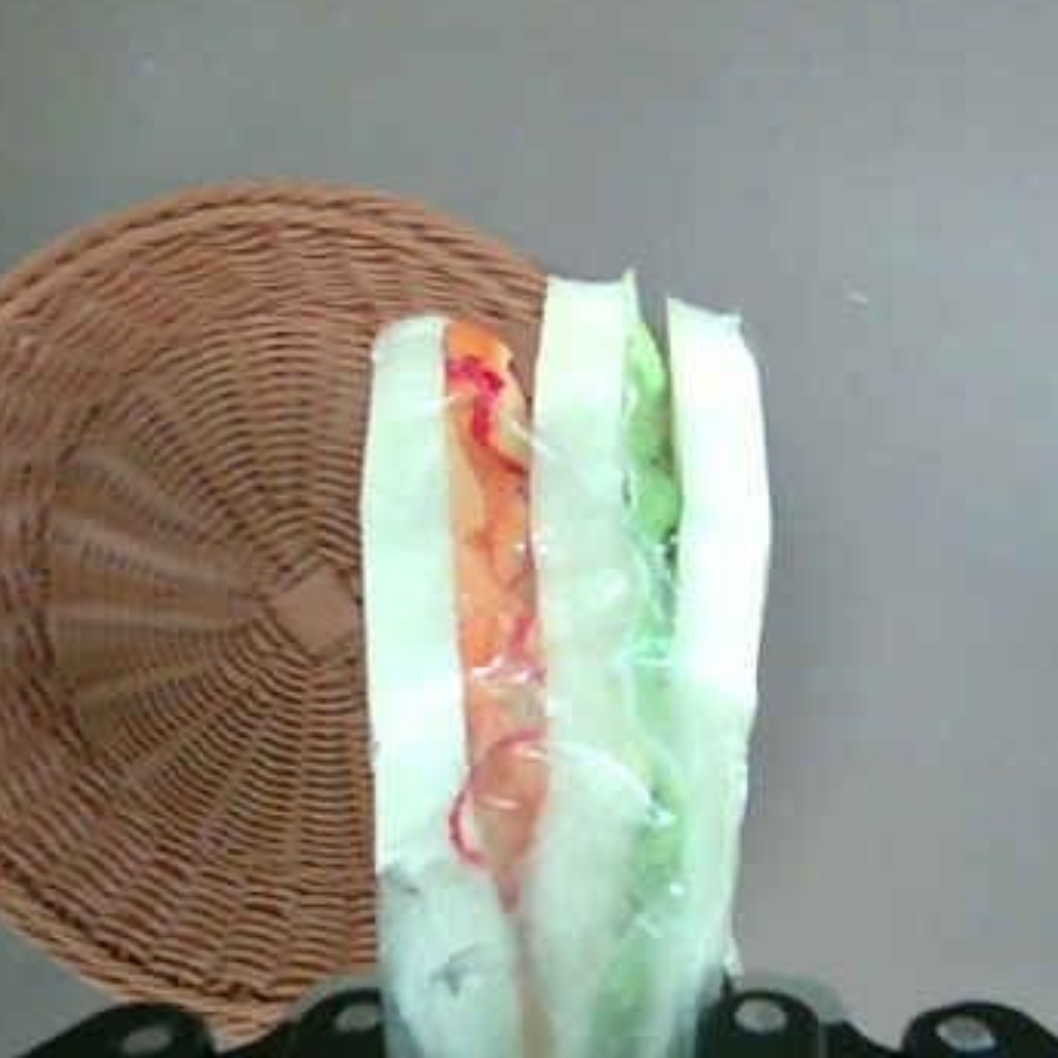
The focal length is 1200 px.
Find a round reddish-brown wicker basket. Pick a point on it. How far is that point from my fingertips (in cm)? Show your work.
Where the fingertips would meet: at (590, 917), depth ~ 16.3 cm
Round reddish-brown wicker basket: at (112, 625), depth ~ 43.8 cm
Forward = object depth - fingertip depth = 43.8 - 16.3 = 27.5 cm
Right of the fingertips ~ -19.7 cm
Down from the fingertips ~ -1.9 cm
Total distance = sqrt(forward**2 + right**2 + down**2) = sqrt(27.5**2 + (-19.7)**2 + (-1.9)**2) = 33.9 cm
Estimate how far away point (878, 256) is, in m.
0.419
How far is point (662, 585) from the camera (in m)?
0.123
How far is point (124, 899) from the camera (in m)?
0.432
